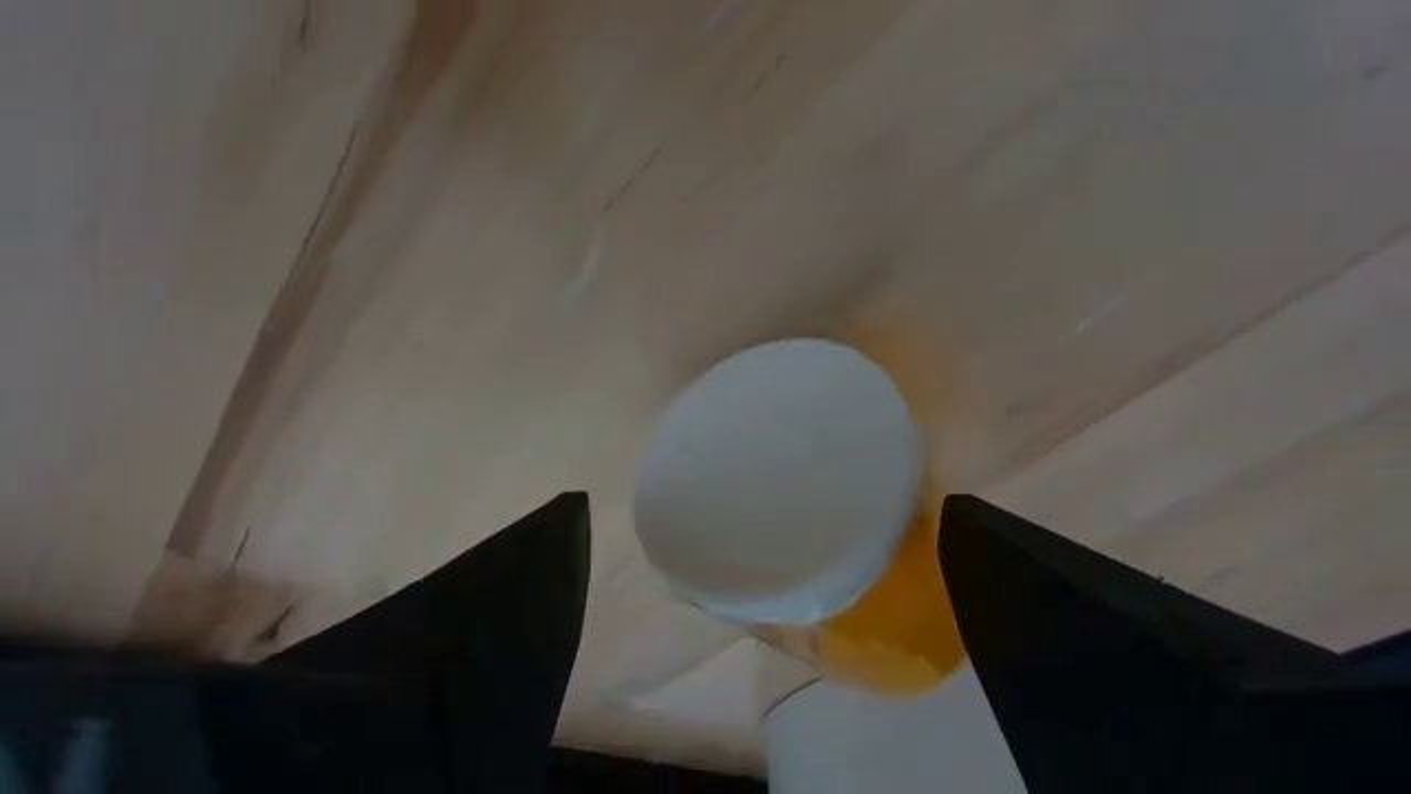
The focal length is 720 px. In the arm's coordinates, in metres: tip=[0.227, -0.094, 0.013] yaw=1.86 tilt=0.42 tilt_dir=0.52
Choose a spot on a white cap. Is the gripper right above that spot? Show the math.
White cap: pixel (781, 466)
Where the gripper would land: (776, 527)
Error right in the image ≈ 0.000 m
Error up in the image ≈ 0.011 m
Image right, in the arm's axes = (cos(yaw), sin(yaw)) = (cos(1.86), sin(1.86)) = (-0.285, 0.958)
Image up, in the arm's axes = (-sin(yaw), cos(yaw)) = (-0.958, -0.285)
Move = error right * image right + error up * image up = 0.000 * (-0.285, 0.958) + 0.011 * (-0.958, -0.285) = (-0.011, -0.003) m
New position = tip + move = (0.227, -0.094) + (-0.011, -0.003) = (0.216, -0.097) m
Distance to move = sqrt((-0.011)^2 + (-0.003)^2) = 0.011 m
Lined up (within 0.02 m)? 0.011 < 0.02, so yes
